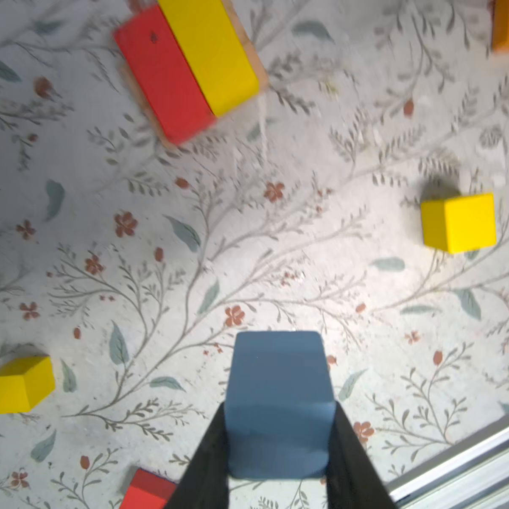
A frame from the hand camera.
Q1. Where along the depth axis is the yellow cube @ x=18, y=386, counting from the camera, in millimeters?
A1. About 188 mm

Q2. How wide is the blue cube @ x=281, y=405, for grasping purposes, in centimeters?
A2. About 2.9 cm

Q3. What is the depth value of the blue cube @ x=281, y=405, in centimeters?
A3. About 7.5 cm

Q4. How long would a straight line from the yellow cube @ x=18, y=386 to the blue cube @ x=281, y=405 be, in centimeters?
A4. About 21.0 cm

